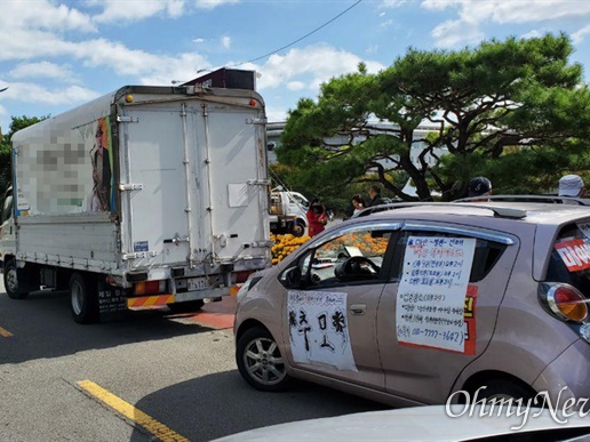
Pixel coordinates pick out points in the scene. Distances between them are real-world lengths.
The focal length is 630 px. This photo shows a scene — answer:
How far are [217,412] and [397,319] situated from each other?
1896 mm

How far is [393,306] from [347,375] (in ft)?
2.46

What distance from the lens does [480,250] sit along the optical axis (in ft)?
12.8

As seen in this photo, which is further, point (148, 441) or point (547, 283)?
point (148, 441)

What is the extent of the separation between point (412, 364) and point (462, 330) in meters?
0.49

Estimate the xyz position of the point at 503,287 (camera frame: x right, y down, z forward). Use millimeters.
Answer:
(1220, 388, 3677)

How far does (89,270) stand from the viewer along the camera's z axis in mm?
8682

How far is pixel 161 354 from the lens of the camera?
7.44m

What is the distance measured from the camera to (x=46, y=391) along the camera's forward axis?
6.04 metres

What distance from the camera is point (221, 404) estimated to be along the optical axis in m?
5.40

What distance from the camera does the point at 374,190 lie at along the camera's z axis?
11.6 m

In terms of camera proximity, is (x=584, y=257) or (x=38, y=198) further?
(x=38, y=198)

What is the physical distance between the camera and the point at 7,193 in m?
12.9

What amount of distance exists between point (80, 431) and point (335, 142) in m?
12.6

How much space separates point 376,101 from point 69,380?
31.0ft

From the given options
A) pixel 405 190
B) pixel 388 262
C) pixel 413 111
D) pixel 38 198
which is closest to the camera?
pixel 388 262

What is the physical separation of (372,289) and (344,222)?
74 cm

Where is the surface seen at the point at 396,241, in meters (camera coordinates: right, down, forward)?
(0.71, 0.14, 4.42)

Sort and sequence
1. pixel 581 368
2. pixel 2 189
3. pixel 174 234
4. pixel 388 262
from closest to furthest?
1. pixel 581 368
2. pixel 388 262
3. pixel 174 234
4. pixel 2 189

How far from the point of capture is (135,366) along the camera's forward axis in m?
6.92

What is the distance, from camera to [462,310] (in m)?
3.83

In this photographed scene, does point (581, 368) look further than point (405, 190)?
No

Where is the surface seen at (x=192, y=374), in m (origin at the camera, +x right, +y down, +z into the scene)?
(-1.06, 1.58, 6.51)
